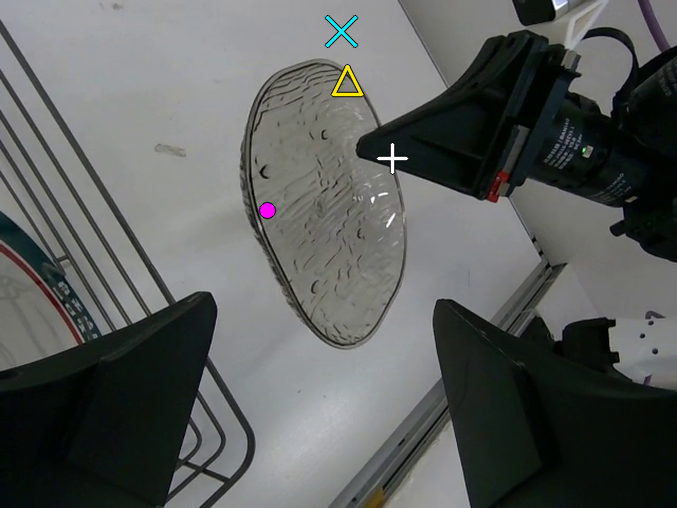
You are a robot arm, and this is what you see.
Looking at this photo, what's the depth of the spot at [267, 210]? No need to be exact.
19 cm
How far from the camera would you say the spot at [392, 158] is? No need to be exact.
26 cm
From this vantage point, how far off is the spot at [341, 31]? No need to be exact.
64 cm
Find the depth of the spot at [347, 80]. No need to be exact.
24 cm
